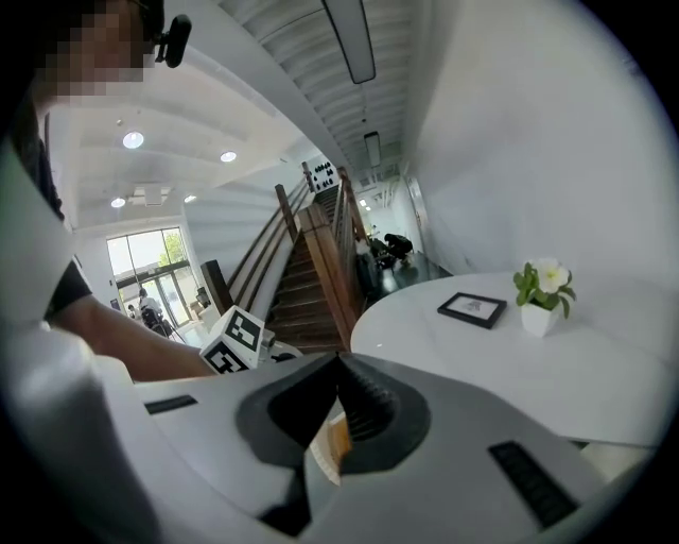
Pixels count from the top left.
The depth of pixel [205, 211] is 1567 mm.
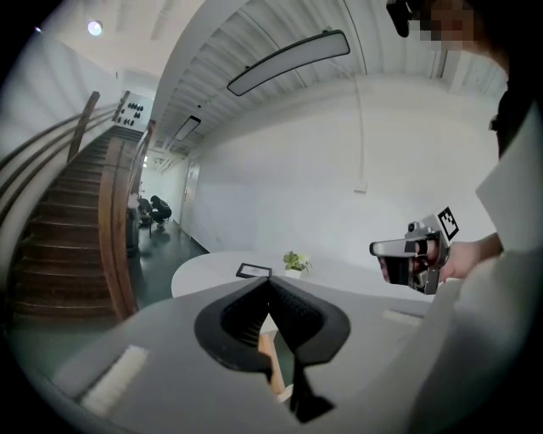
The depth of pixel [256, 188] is 1518 mm.
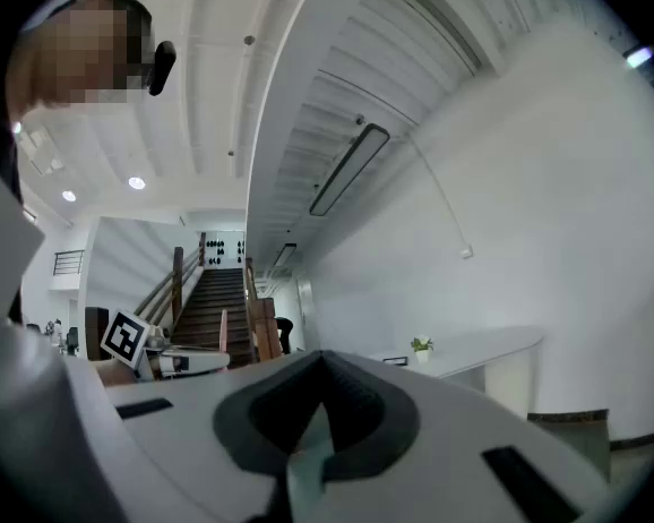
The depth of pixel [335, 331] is 2821 mm.
